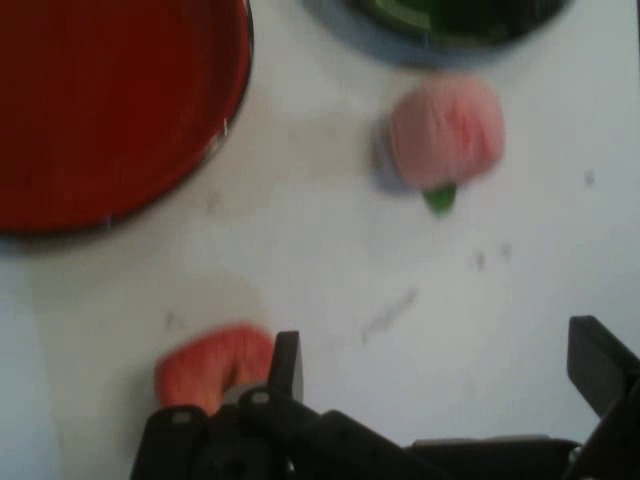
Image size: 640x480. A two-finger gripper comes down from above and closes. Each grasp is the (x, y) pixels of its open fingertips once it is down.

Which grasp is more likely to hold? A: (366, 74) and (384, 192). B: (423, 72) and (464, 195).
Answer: B

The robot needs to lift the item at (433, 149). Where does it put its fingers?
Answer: [[437, 75], [451, 190]]

